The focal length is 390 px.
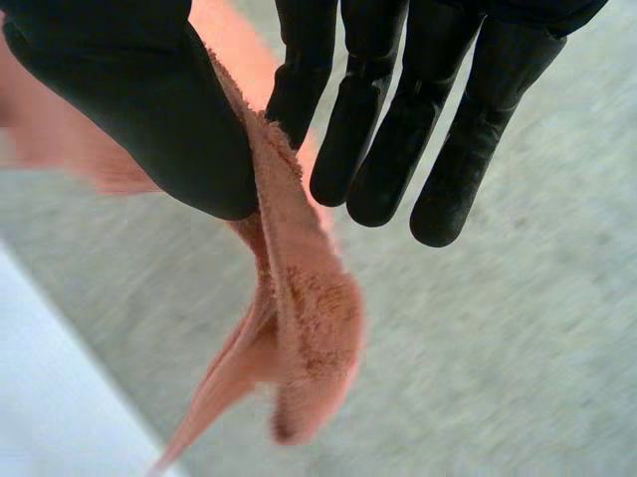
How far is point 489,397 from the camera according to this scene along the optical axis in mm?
522

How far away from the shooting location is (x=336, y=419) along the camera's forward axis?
1.801 ft

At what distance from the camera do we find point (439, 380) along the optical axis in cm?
53.6

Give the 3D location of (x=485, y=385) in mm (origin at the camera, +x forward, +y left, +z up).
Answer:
(525, -230, -203)

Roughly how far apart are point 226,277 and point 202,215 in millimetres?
111

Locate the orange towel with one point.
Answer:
[300,329]

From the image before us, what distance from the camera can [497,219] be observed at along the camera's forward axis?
1.832 feet

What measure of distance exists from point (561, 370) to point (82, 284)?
73.4 cm

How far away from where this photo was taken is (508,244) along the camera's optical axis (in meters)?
0.550

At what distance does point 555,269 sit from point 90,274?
71.7 centimetres

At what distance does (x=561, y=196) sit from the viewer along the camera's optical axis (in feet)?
1.801

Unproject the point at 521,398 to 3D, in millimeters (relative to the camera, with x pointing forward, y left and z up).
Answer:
(515, -273, -218)

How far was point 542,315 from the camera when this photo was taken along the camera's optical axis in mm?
527

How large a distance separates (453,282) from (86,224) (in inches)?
23.84

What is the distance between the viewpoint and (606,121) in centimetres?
55.7
